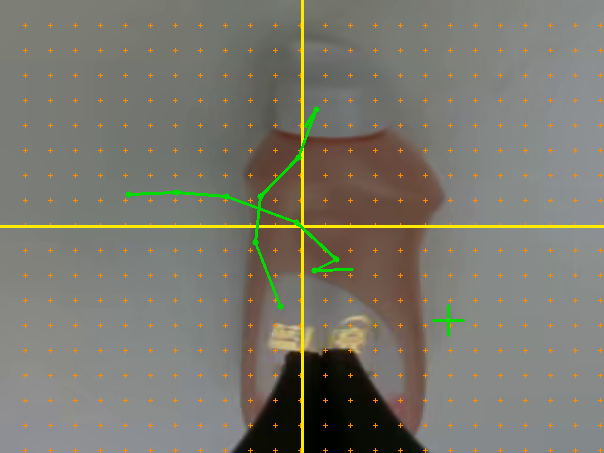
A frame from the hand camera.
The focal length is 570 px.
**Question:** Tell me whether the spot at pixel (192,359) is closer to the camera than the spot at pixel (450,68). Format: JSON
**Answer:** {"answer": false}

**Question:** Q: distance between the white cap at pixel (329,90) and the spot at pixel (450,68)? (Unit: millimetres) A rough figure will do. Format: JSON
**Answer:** {"answer_mm": 32}

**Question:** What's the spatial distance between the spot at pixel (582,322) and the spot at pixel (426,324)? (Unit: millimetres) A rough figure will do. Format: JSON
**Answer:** {"answer_mm": 48}

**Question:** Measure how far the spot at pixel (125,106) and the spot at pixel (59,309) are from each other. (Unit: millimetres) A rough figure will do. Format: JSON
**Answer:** {"answer_mm": 63}

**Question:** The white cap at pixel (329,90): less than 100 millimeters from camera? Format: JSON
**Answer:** {"answer": false}

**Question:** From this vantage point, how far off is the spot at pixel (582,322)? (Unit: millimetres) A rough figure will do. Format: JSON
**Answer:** {"answer_mm": 178}

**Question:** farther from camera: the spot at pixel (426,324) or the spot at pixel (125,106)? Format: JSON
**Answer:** {"answer": "spot at pixel (426,324)"}

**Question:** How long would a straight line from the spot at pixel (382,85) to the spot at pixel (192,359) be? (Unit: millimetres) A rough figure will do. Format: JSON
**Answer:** {"answer_mm": 98}

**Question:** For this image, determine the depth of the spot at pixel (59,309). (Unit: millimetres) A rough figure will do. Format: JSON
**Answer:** {"answer_mm": 166}

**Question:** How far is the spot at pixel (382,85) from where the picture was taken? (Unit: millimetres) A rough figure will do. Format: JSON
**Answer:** {"answer_mm": 150}

